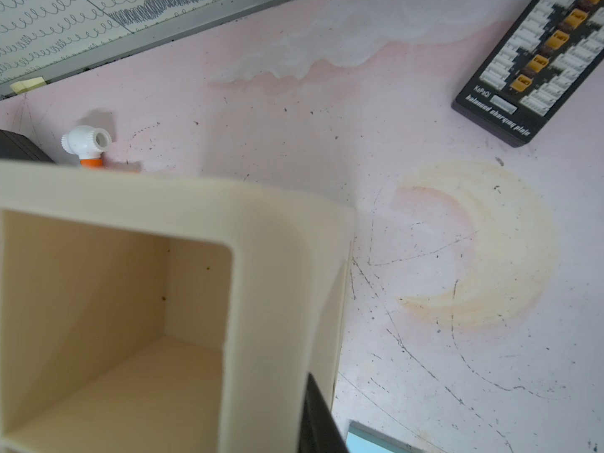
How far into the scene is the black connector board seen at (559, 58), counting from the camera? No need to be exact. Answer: It's roughly 10 inches from the lens.
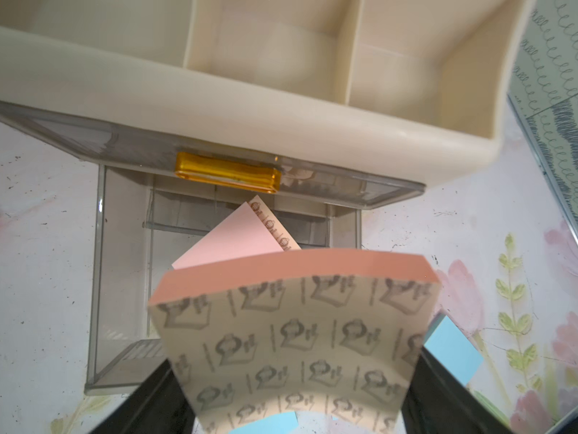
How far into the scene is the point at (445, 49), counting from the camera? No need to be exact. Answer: It's roughly 4 inches from the lens.
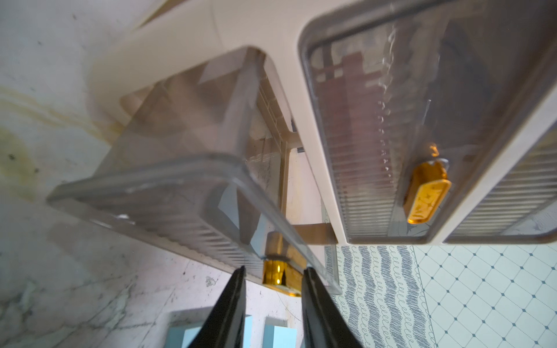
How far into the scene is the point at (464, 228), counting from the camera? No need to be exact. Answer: It's roughly 6 inches from the lens.
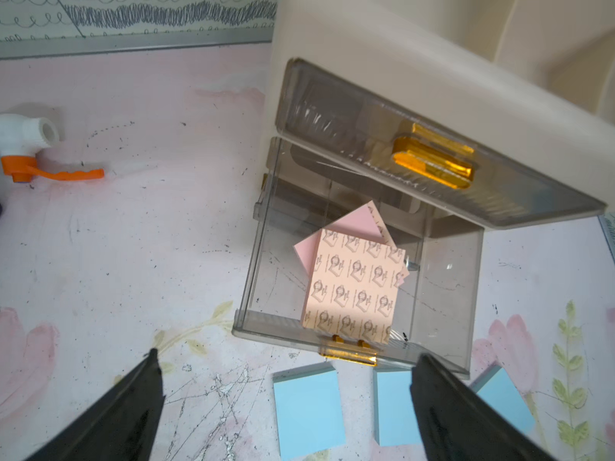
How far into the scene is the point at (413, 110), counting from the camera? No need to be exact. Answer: It's roughly 5 inches from the lens.
